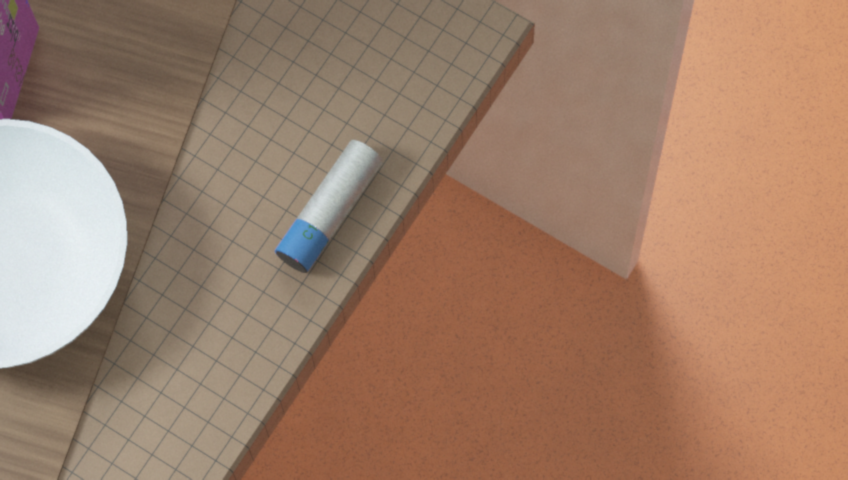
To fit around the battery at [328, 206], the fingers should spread 0.018 m.
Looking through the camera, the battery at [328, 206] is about 1.059 m away.
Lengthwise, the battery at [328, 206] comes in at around 0.067 m.
